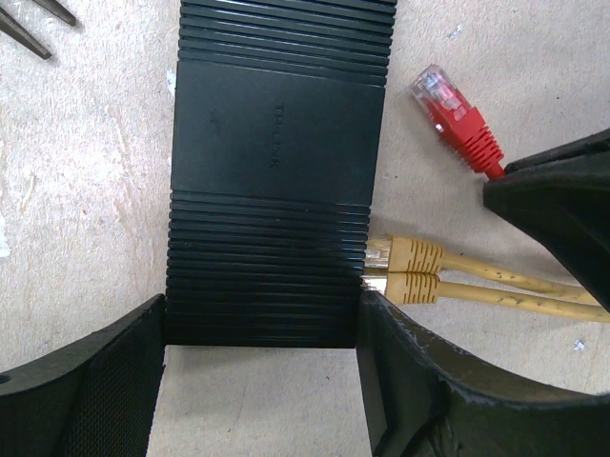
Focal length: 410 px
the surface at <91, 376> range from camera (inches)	3.1
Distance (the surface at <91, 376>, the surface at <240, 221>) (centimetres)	6.2
